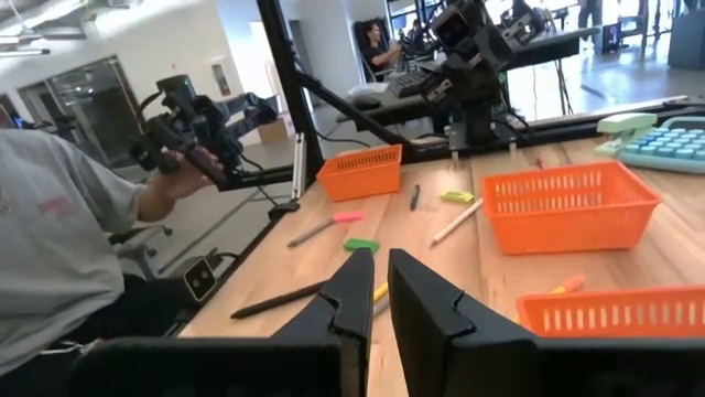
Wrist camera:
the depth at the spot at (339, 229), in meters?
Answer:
0.551
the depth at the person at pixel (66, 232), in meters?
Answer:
0.492
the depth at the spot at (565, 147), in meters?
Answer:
0.641
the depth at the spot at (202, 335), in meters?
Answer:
0.390
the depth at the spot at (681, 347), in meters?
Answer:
0.036
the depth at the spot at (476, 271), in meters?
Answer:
0.381
